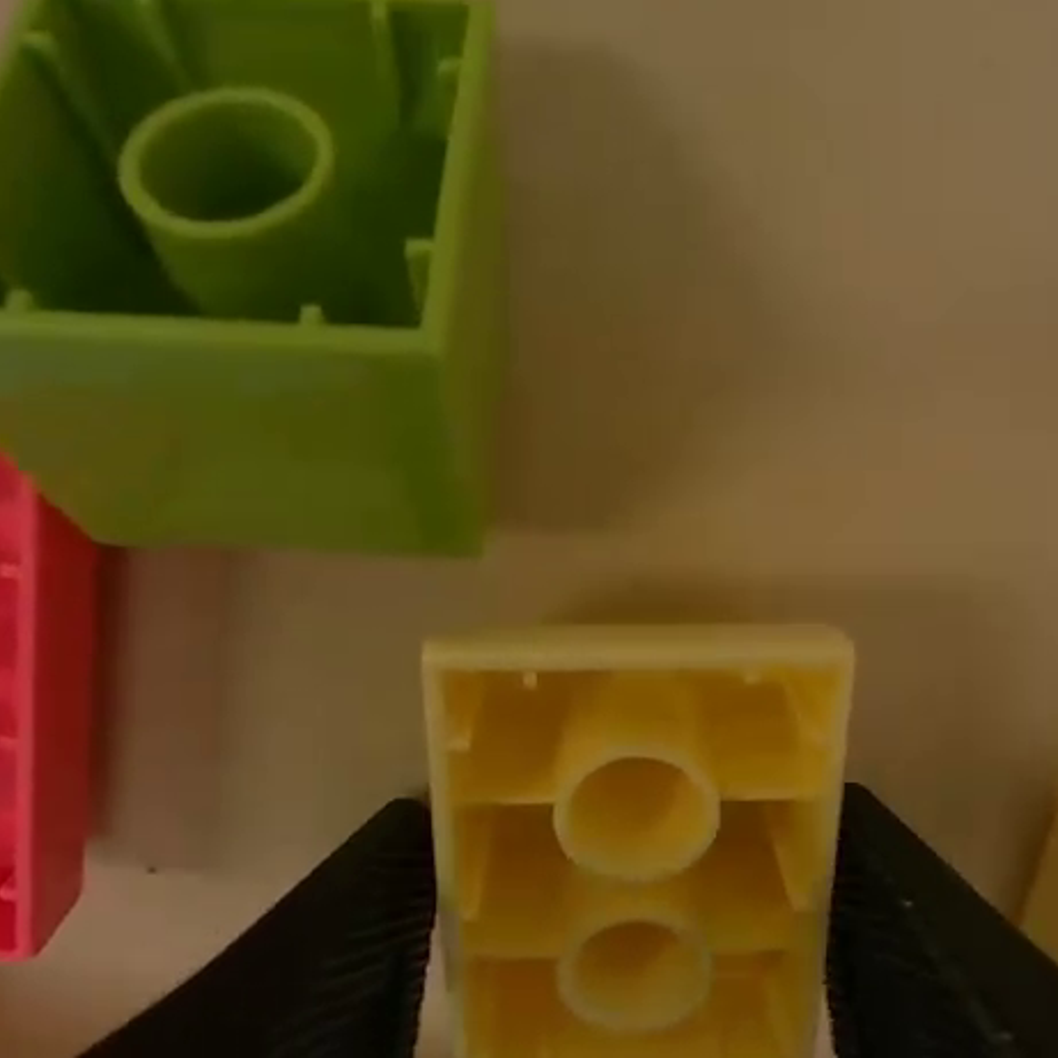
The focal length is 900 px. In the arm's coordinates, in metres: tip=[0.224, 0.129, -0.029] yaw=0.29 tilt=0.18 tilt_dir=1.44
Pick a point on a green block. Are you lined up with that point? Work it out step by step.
Green block: at (288, 416)
Spot straight below the gripper: (630, 841)
Gap right in the image ≈ -0.023 m
Gap up in the image ≈ 0.051 m
Image right, in the arm's axes = (cos(yaw), sin(yaw)) = (cos(0.29), sin(0.29)) = (0.958, 0.286)
Image up, in the arm's axes = (-sin(yaw), cos(yaw)) = (-0.286, 0.958)
Move = gap right × image right + gap up × image up = -0.023 × (0.958, 0.286) + 0.051 × (-0.286, 0.958) = (-0.037, 0.042) m
Goal = tip + move = (0.224, 0.129) + (-0.037, 0.042) = (0.187, 0.171) m
Length of the move = √((-0.037)² + 0.042²) = 0.056 m
Lined up (within 0.02 m)? 0.056 ≥ 0.02, so no
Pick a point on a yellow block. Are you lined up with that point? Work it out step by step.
Yellow block: at (634, 811)
Spot straight below the gripper: (630, 841)
Gap right in the image ≈ 0.000 m
Gap up in the image ≈ 0.013 m
Image right, in the arm's axes = (cos(yaw), sin(yaw)) = (cos(0.29), sin(0.29)) = (0.958, 0.286)
Image up, in the arm's axes = (-sin(yaw), cos(yaw)) = (-0.286, 0.958)
Move = gap right × image right + gap up × image up = 0.000 × (0.958, 0.286) + 0.013 × (-0.286, 0.958) = (-0.004, 0.012) m
Goal = tip + move = (0.224, 0.129) + (-0.004, 0.012) = (0.220, 0.141) m
Length of the move = √((-0.004)² + 0.012²) = 0.013 m
Lined up (within 0.02 m)? 0.013 < 0.02, so yes
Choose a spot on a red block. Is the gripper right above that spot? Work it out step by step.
Red block: at (42, 714)
Spot straight below the gripper: (630, 841)
Gap right in the image ≈ -0.053 m
Gap up in the image ≈ 0.021 m
Image right, in the arm's axes = (cos(yaw), sin(yaw)) = (cos(0.29), sin(0.29)) = (0.958, 0.286)
Image up, in the arm's axes = (-sin(yaw), cos(yaw)) = (-0.286, 0.958)
Move = gap right × image right + gap up × image up = -0.053 × (0.958, 0.286) + 0.021 × (-0.286, 0.958) = (-0.057, 0.005) m
Goal = tip + move = (0.224, 0.129) + (-0.057, 0.005) = (0.167, 0.134) m
Length of the move = √((-0.057)² + 0.005²) = 0.057 m
Lined up (within 0.02 m)? 0.057 ≥ 0.02, so no
